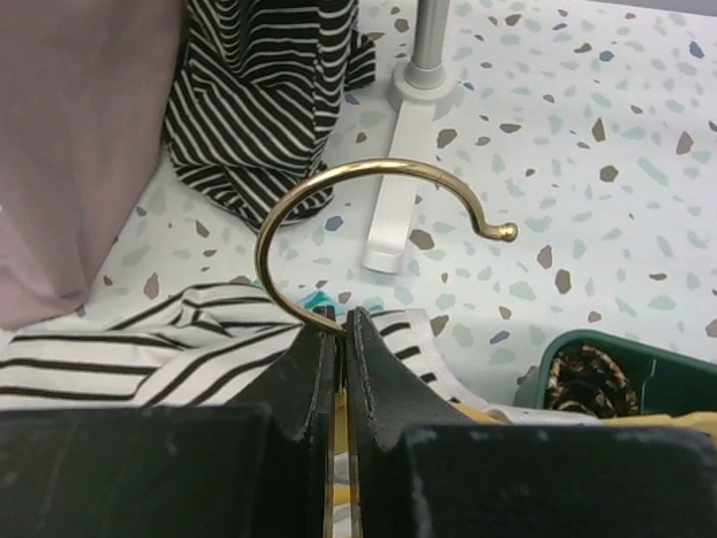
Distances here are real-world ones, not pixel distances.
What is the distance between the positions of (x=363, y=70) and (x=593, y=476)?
0.47 m

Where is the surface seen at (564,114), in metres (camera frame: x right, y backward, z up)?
(0.185, -0.472, 0.138)

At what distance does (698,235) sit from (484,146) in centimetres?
18.6

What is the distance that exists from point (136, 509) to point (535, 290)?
0.40m

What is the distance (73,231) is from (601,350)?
35.4cm

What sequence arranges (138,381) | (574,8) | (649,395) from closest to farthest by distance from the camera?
(138,381)
(649,395)
(574,8)

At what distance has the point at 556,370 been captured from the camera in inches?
11.79

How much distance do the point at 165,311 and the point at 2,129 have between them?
0.16 meters

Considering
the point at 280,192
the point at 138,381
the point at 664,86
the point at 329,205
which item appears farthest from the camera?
the point at 664,86

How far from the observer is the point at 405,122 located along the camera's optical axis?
44.2 cm

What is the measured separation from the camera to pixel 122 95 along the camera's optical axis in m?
0.39

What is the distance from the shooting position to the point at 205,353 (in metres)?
0.30

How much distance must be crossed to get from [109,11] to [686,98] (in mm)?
492

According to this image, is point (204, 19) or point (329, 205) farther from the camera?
point (329, 205)

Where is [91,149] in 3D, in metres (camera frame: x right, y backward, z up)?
(-0.194, -0.374, 0.086)

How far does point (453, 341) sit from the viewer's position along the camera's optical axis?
0.39 m

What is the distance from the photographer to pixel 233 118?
0.39 meters

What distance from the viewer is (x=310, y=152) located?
13.03 inches

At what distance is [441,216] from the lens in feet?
1.41

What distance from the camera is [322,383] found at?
3.62 inches

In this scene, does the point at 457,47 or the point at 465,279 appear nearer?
the point at 465,279

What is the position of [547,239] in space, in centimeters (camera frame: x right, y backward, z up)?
(15.0, -42.3, 2.4)

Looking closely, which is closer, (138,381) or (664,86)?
(138,381)
